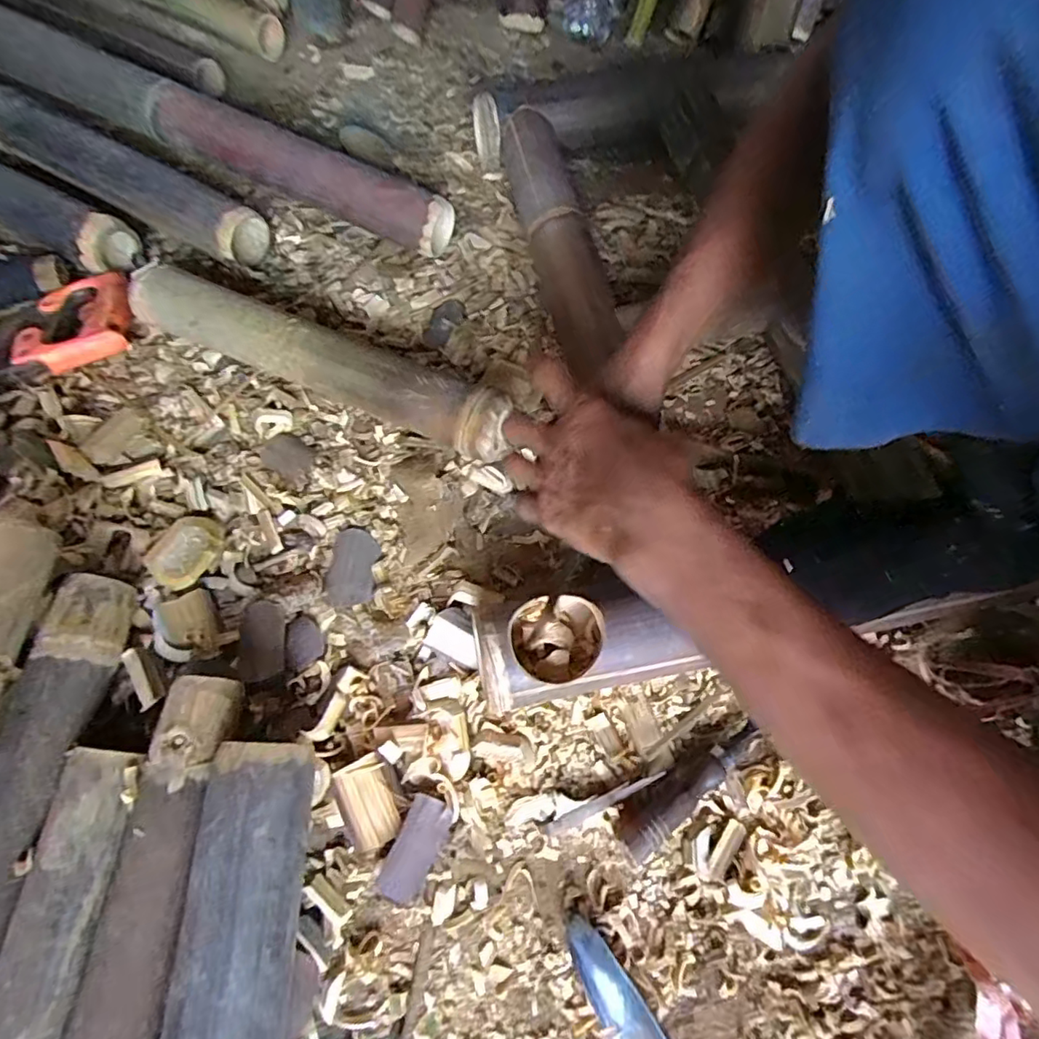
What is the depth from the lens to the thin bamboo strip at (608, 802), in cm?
44.2
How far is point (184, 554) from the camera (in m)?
0.506
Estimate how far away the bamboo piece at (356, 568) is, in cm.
52.1
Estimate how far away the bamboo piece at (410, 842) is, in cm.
42.8
